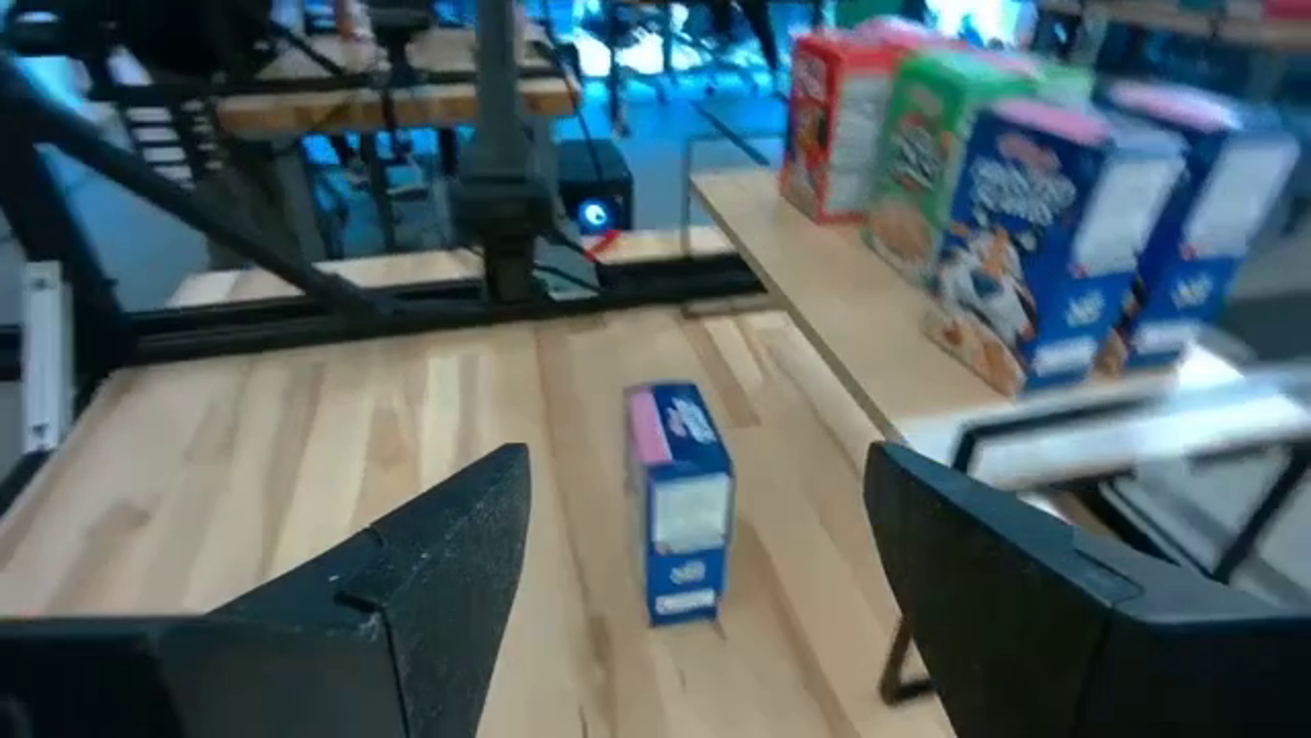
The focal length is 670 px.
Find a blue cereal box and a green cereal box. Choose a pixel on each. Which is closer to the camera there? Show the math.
Blue cereal box: pixel (681, 468), depth ≈ 31.5 cm
Green cereal box: pixel (949, 83), depth ≈ 36.0 cm
Compare the depths: 31.5 < 36.0
Closer: blue cereal box
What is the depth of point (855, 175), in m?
0.47
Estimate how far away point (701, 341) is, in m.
0.64
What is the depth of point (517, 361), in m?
0.61
